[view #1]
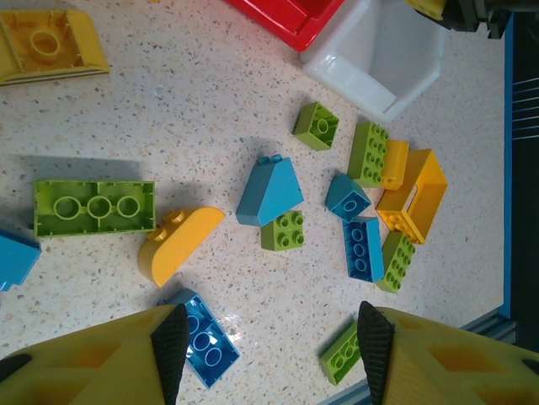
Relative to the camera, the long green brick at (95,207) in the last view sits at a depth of 19 centimetres.
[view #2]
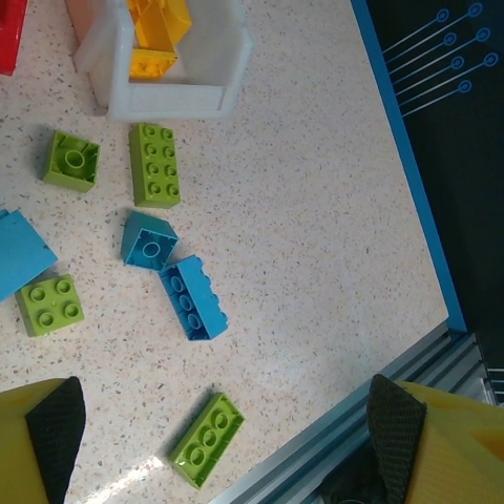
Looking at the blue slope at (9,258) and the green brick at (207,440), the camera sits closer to the blue slope.
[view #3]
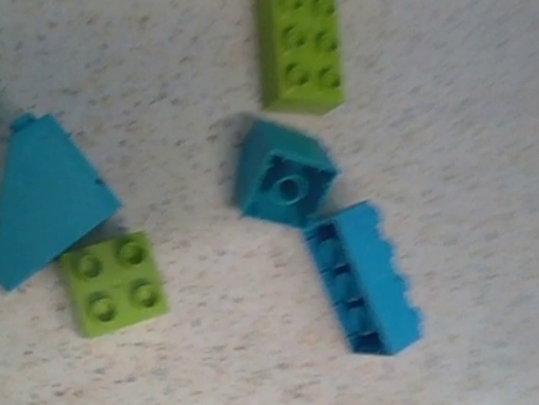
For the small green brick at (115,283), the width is 3 centimetres.
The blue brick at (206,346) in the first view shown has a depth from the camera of 23 centimetres.
